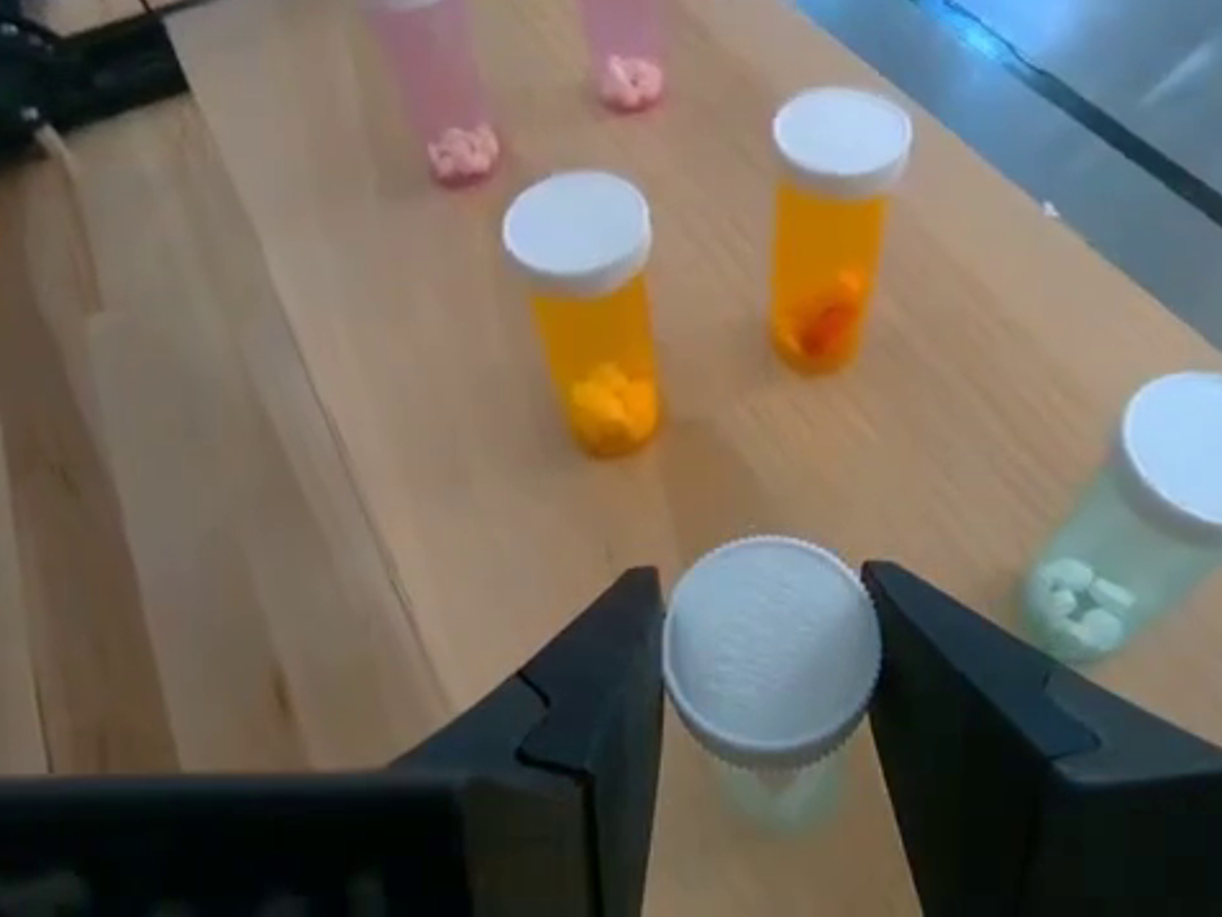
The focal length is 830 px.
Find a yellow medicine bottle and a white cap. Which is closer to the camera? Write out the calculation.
Yellow medicine bottle: pixel (580, 216), depth ≈ 14.7 cm
White cap: pixel (772, 623), depth ≈ 9.3 cm
Depths: 9.3 < 14.7
Answer: white cap
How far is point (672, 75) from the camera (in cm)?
27.4
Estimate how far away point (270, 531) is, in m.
0.35
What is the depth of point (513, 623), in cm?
17.2
